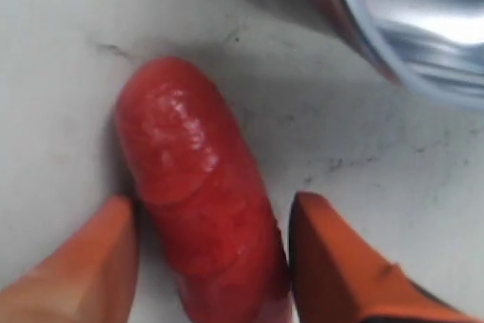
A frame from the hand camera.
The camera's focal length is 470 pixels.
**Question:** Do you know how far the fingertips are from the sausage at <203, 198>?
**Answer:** 2.5 centimeters in a straight line.

